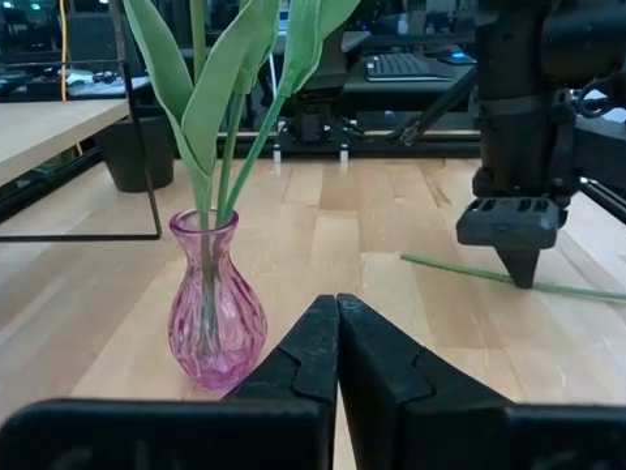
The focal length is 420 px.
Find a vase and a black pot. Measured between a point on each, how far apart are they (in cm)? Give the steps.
Vase: pixel (218, 317), depth ~ 23.2 cm
Black pot: pixel (116, 141), depth ~ 54.6 cm
Gap in the image plane ~ 24.9 cm
Depth gap = 54.6 - 23.2 = 31.4 cm
Straight-line distance = sqrt(gap in the image plane**2 + depth gap**2) = sqrt(24.9**2 + 31.4**2) = 40.1 cm
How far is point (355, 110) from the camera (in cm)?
97.6
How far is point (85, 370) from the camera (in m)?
0.288
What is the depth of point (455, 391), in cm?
5.9
